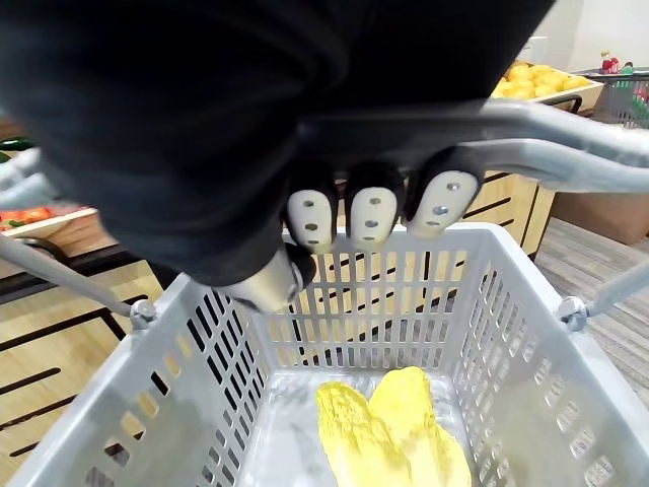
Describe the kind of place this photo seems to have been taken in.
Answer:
It looks like the produce area of a shop, with fruit and vegetables on wooden displays.
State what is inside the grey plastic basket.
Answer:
Two bright yellow, lumpy items are lying inside the grey basket.
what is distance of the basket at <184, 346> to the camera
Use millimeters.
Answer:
223 millimeters
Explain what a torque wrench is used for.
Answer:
A torque wrench is used to tighten a bolt or nut to a specific torque.
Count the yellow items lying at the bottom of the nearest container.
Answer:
Two
